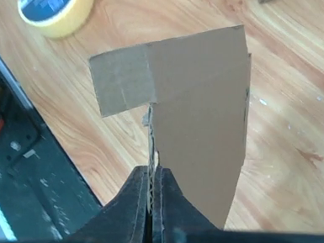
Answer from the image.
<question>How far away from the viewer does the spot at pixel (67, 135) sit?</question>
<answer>46.7 cm</answer>
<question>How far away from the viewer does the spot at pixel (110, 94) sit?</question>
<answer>12.4 cm</answer>
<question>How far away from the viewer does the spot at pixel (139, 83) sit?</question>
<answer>12.9 cm</answer>
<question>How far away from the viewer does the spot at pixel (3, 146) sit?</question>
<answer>49.2 cm</answer>
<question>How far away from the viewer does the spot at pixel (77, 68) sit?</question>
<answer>49.0 cm</answer>
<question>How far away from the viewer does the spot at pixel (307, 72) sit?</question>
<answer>37.6 cm</answer>
